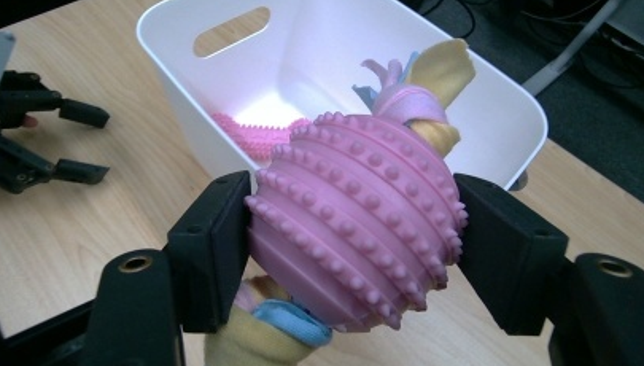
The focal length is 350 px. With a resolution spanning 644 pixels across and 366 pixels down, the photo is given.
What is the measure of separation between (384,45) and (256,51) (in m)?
0.127

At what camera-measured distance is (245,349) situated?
75 millimetres

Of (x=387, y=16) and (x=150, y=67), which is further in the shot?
(x=150, y=67)

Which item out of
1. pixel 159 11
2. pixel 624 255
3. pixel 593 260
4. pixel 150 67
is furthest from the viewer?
pixel 150 67

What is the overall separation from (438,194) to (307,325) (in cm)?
4.3

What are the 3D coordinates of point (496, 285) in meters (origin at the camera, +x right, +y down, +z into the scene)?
(0.040, 0.023, 0.078)

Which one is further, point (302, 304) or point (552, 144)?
point (552, 144)

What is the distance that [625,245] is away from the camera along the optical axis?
1.168 feet

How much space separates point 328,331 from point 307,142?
0.151 feet

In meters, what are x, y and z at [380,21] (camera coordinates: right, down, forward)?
(0.051, -0.140, 0.301)

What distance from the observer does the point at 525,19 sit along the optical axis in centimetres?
165.0

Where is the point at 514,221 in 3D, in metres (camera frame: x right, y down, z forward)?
(0.042, 0.008, 0.074)

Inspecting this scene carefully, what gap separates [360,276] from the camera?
0.243 feet

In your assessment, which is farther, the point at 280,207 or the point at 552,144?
the point at 552,144

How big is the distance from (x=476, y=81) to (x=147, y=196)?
1.016ft

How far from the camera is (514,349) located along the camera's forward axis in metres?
0.295

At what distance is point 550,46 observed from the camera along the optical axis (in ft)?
5.150

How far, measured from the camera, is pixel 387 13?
292 mm

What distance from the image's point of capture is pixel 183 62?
29.7 cm

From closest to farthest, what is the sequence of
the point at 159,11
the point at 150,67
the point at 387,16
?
the point at 159,11 → the point at 387,16 → the point at 150,67

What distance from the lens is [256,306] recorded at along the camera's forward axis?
0.264 feet

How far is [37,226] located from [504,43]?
1779 mm
